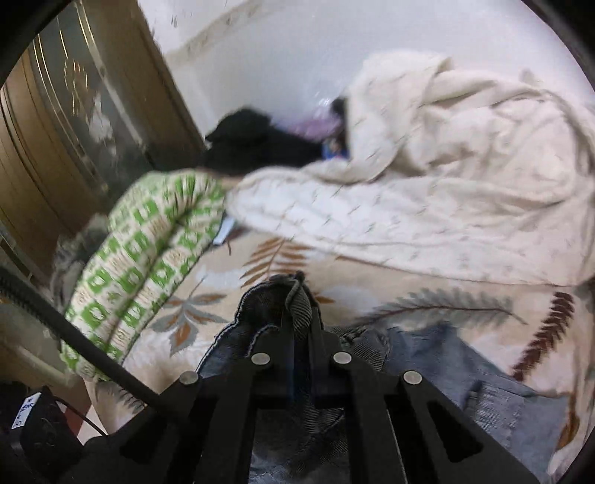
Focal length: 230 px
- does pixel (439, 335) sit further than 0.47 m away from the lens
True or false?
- false
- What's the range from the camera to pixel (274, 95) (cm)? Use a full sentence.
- Looking through the camera, pixel (274, 95) is about 68.7 cm away.
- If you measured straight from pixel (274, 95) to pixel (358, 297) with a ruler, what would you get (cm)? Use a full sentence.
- Going straight from pixel (274, 95) to pixel (358, 297) covers 77.2 cm.
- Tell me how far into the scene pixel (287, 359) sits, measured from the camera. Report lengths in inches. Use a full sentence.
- Along the camera's viewing axis, pixel (287, 359) is 3.3 in out.
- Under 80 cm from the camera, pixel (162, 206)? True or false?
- true
